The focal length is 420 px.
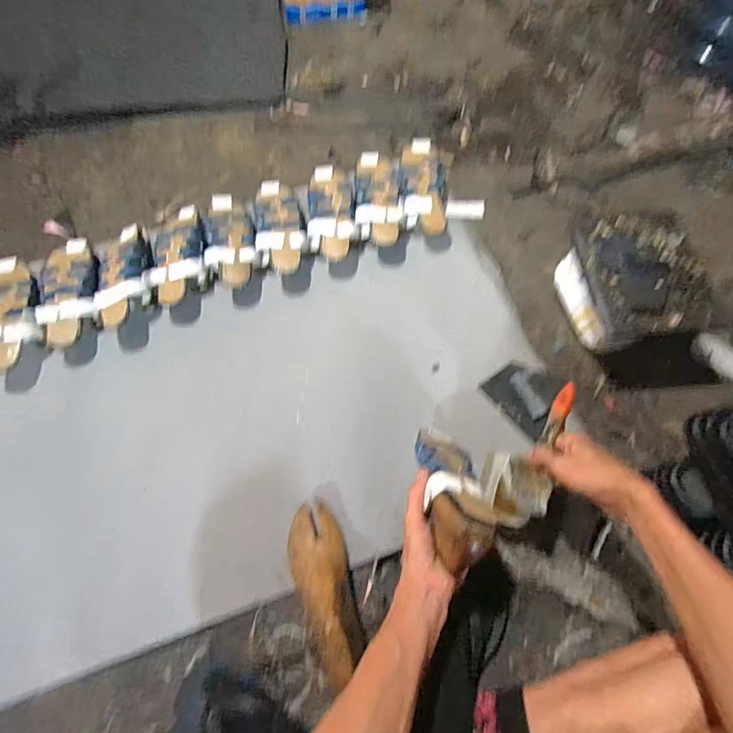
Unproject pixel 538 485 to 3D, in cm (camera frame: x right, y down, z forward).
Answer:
(22.9, 15.6, 57.1)

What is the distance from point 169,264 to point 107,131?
0.517 m

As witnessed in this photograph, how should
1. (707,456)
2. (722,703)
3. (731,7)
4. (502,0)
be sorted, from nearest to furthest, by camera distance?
(722,703) → (707,456) → (731,7) → (502,0)

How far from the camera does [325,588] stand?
1.848 ft

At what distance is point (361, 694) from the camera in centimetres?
40.4

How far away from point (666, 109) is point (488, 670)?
50.26 inches

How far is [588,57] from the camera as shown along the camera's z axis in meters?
1.049

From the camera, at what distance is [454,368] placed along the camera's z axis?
0.758 metres

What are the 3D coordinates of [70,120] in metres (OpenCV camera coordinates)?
(-0.716, -0.598, 0.979)

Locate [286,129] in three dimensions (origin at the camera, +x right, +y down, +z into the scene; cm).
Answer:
(-19.6, -58.2, 98.8)

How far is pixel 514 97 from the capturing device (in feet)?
3.322

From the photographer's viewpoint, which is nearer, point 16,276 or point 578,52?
point 16,276

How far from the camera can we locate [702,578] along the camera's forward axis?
0.387 m

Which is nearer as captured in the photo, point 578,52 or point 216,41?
point 578,52

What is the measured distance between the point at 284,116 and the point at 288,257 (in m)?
0.466

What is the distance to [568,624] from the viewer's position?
61.3 cm

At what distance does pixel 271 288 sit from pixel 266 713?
0.656 m

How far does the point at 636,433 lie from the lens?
0.719m

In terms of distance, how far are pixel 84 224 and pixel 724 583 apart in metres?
1.171

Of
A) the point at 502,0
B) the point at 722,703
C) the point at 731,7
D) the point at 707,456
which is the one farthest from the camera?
the point at 502,0

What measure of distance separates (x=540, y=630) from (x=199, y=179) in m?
1.069

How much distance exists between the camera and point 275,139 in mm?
975

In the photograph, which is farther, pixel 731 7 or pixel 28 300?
pixel 731 7
